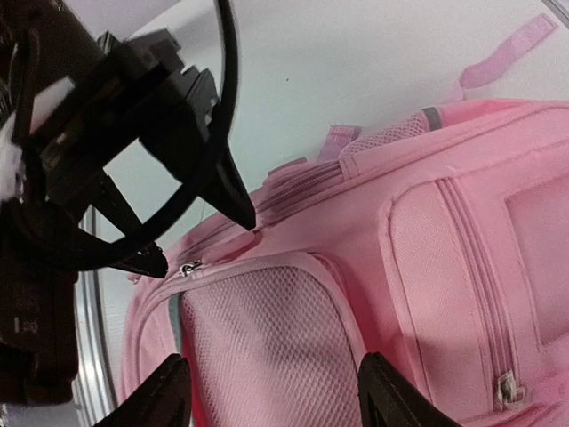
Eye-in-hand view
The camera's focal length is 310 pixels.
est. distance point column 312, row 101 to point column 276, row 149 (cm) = 6.6
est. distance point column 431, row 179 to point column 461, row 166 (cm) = 1.6
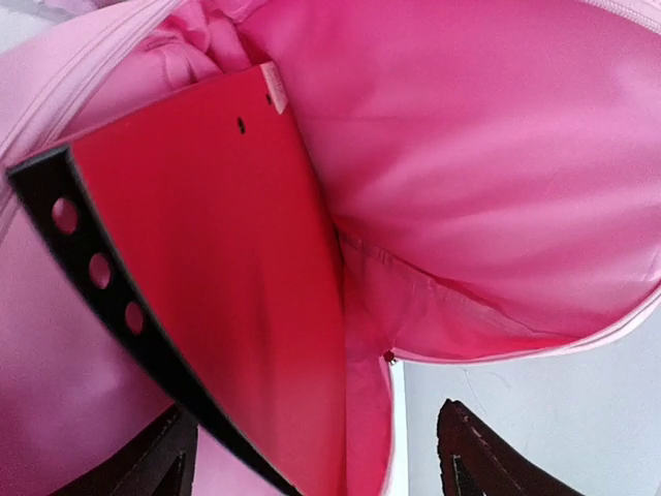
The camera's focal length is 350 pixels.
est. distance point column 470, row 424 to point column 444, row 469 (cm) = 2.2
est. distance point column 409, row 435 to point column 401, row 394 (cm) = 9.8
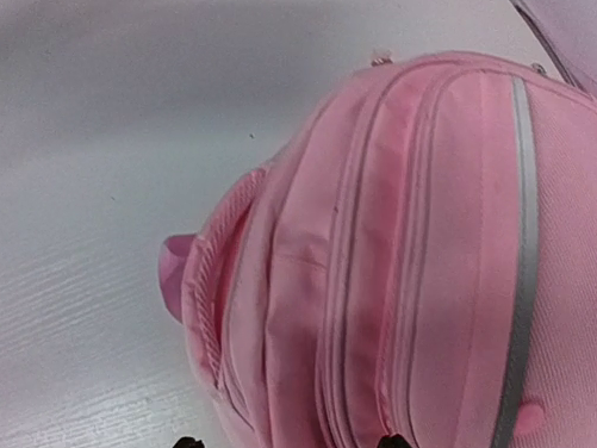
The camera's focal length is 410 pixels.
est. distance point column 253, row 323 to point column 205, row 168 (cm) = 15.6
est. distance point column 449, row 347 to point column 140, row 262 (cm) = 21.6
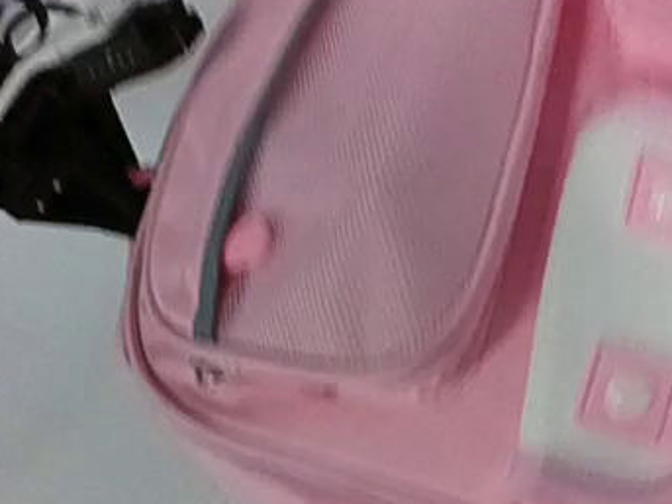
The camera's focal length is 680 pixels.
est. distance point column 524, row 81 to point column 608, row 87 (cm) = 2.7
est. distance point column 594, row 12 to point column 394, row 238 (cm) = 10.6
